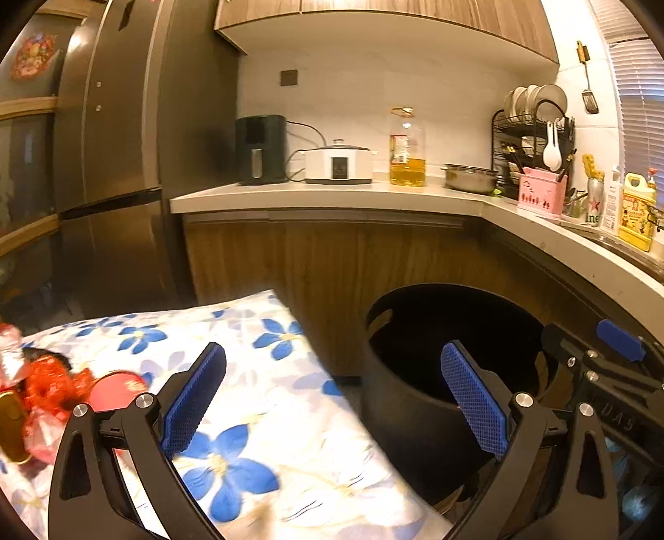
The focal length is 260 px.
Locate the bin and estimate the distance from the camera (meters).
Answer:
[424, 403], 0.166 meters

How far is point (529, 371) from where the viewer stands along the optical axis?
23.5 centimetres

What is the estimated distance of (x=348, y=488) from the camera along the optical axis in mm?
160

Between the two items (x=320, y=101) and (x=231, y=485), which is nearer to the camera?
(x=231, y=485)

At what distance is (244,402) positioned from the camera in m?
0.246

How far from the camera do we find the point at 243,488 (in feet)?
0.484

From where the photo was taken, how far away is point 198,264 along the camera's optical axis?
834 mm

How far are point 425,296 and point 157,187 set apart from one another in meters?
0.806

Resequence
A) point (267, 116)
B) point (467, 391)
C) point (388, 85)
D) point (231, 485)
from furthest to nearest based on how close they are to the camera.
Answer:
point (388, 85)
point (267, 116)
point (231, 485)
point (467, 391)

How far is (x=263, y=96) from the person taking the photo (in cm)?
107.9

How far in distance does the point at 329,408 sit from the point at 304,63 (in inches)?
55.22

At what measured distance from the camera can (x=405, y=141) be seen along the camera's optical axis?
3.043ft

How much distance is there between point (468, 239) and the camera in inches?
28.79

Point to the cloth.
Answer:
[271, 412]

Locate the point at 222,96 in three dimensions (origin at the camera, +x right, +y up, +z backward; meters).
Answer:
(-0.503, 0.803, -0.938)

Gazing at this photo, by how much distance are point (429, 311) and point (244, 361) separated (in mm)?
263

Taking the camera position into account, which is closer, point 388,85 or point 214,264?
point 214,264

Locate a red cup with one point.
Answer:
(112, 389)

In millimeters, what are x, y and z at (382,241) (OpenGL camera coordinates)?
(147, 83, -758)

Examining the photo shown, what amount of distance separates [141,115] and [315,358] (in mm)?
809

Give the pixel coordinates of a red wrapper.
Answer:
(48, 384)
